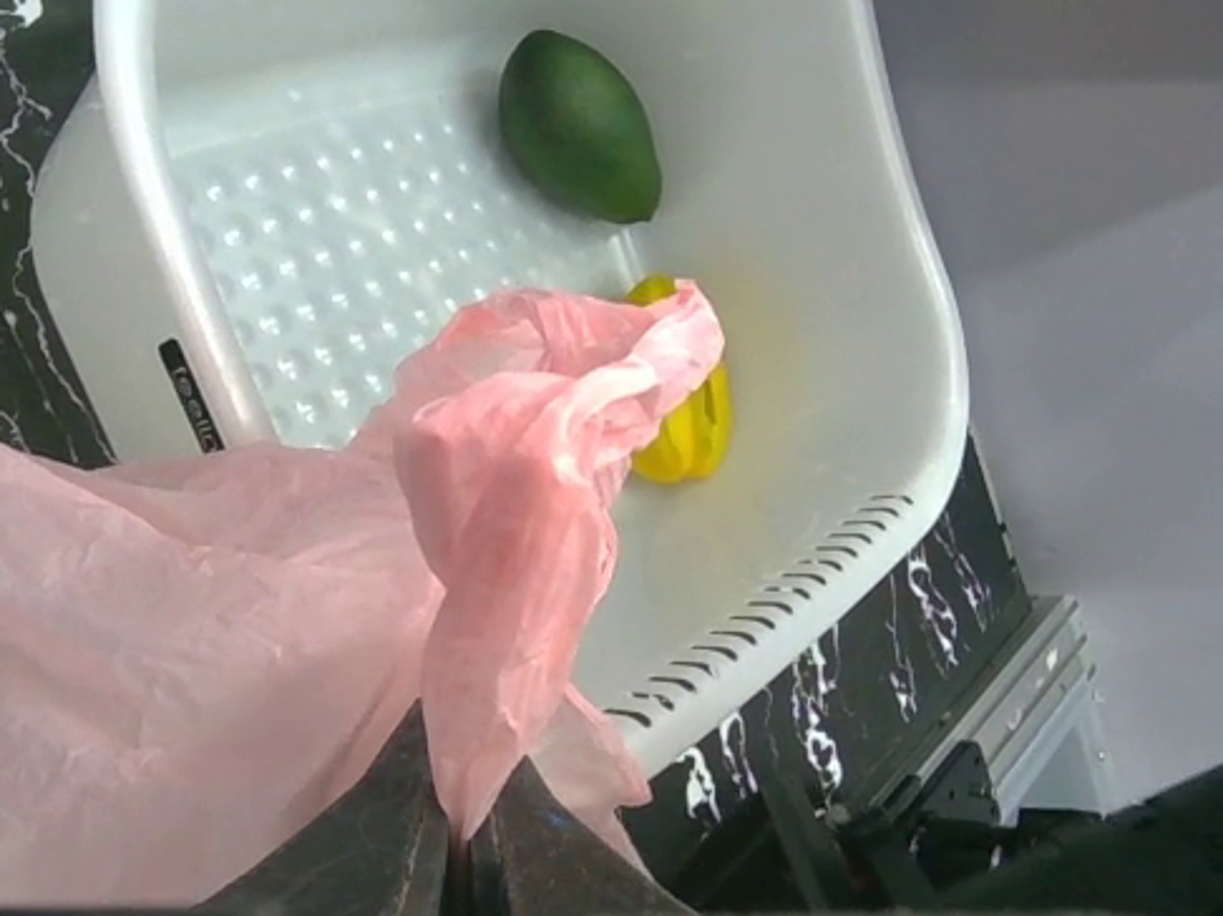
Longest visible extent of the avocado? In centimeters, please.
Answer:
10 cm.
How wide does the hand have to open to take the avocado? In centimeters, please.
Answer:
6 cm.
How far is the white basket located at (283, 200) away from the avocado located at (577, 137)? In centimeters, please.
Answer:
14 cm.
